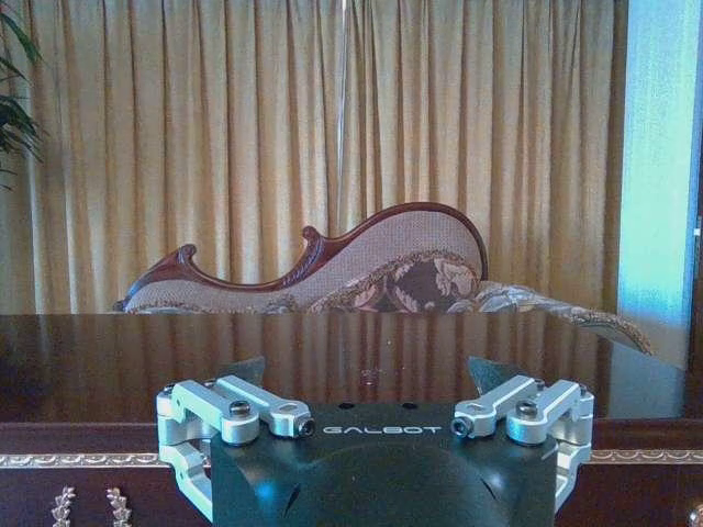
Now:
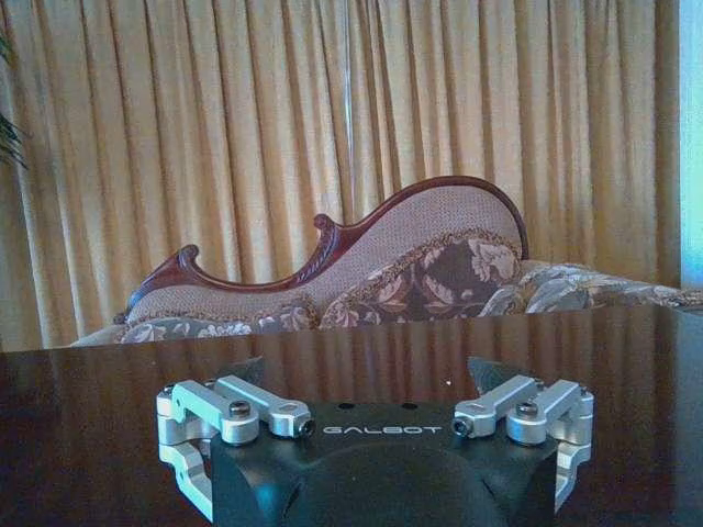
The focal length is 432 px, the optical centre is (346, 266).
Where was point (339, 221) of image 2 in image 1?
[325, 233]
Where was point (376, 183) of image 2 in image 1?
[359, 203]
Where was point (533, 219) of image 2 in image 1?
[497, 245]
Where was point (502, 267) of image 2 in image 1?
[461, 284]
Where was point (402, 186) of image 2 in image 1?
[383, 207]
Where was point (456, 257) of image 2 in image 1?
[423, 273]
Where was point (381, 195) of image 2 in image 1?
[364, 214]
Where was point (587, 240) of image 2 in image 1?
[543, 268]
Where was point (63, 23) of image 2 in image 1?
[86, 33]
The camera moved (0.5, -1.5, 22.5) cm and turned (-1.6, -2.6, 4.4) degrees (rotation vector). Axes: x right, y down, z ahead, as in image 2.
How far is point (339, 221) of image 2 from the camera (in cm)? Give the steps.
In image 1: (325, 233)
Lens distortion: small
Without the rotation = (325, 233) rotated by (1.6, 2.6, -4.4) degrees = (342, 222)
Shift in x = 342 - 339 = 3 px, too small to triangulate
Depth ≈ 222.4 cm
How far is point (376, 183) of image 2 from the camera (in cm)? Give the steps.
In image 1: (359, 203)
Lens distortion: small
Without the rotation = (359, 203) rotated by (1.6, 2.6, -4.4) degrees = (373, 189)
Shift in y = 189 - 183 = 6 px, too small to triangulate
Depth ≈ 222.9 cm
